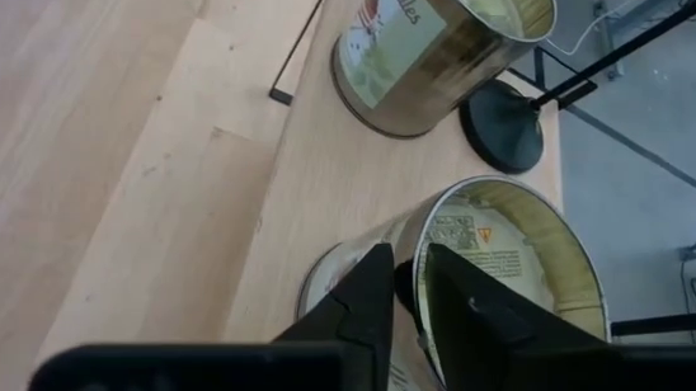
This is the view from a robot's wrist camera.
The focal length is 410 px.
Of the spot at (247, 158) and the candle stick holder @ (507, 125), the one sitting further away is the spot at (247, 158).
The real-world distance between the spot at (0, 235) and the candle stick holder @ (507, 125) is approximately 32.4 cm.
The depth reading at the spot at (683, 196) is 242.3 cm.
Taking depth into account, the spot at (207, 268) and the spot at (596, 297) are 25.6 cm apart.
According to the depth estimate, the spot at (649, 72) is 278.9 cm from the camera.
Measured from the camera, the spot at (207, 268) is 30.9 cm away.
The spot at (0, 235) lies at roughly 26.3 cm from the camera.
